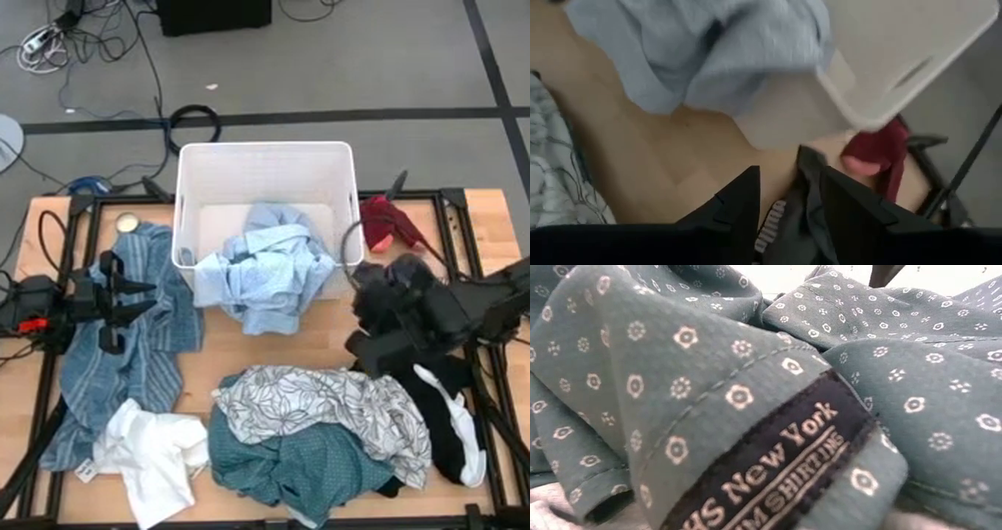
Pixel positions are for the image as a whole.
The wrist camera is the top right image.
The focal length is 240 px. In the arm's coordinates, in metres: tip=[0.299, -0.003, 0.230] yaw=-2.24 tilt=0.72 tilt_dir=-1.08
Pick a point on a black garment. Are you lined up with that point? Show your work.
Black garment: pixel (802, 193)
Going straight down, the gripper lands at: (718, 194)
Error right in the image ~ 0.128 m
Error up in the image ~ 0.003 m
Image right, in the arm's axes = (cos(yaw), sin(yaw)) = (cos(-2.24), sin(-2.24)) = (-0.620, -0.784)
Image up, in the arm's axes = (-sin(yaw), cos(yaw)) = (0.784, -0.620)
Move = error right * image right + error up * image up = 0.128 * (-0.620, -0.784) + 0.003 * (0.784, -0.620) = (-0.077, -0.102) m
Target = tip + move = (0.299, -0.003) + (-0.077, -0.102) = (0.222, -0.105) m
Distance to move = sqrt((-0.077)**2 + (-0.102)**2) = 0.128 m
Lined up (within 0.02 m)? 0.128 >= 0.02, so no
